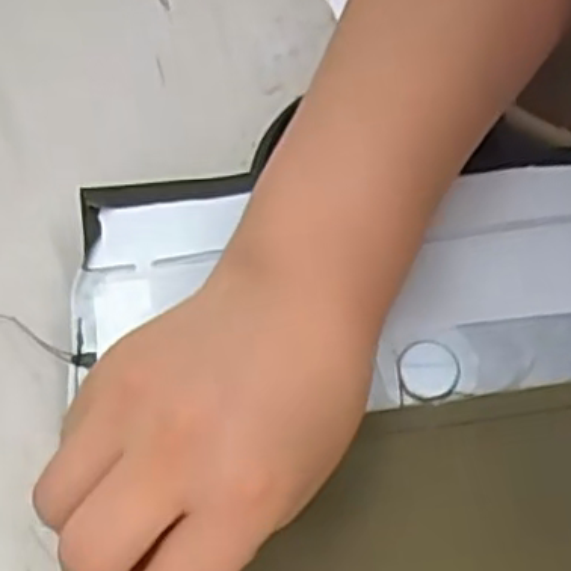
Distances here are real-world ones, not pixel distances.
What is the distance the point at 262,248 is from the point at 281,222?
0.035 ft

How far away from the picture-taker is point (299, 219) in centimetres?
28.8

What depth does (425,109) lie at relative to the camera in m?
0.297

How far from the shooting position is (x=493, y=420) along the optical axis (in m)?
0.306

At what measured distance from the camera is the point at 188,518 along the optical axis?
0.235 m

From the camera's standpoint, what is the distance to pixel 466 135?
1.017 ft

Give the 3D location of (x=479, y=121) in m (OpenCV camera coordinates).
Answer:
(0.067, -0.057, 0.314)

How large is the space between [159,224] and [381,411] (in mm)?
106

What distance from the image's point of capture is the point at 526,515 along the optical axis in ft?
0.974

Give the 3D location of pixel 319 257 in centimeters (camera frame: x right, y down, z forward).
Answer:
(1.1, -0.9, 28.3)

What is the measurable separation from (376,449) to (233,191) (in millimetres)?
109

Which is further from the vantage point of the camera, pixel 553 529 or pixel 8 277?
pixel 8 277

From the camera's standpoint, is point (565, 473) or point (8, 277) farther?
point (8, 277)

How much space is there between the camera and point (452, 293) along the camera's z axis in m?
0.325

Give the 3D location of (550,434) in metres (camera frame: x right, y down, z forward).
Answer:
(0.090, 0.051, 0.306)

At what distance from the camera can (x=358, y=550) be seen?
0.956ft

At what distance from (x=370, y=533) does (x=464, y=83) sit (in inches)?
6.05

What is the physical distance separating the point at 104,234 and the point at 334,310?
10.0 centimetres

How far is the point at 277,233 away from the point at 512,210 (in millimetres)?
105

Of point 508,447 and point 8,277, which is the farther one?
point 8,277

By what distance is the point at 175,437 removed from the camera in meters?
0.235
